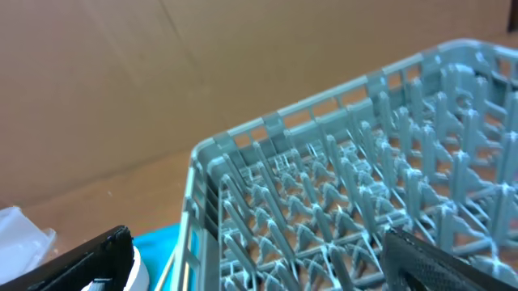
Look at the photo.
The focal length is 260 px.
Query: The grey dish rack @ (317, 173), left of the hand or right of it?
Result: right
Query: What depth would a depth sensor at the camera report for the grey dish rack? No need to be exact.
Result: 17 inches
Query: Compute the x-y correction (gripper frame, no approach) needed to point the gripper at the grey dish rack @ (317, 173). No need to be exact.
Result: 4 inches right / 6 inches down
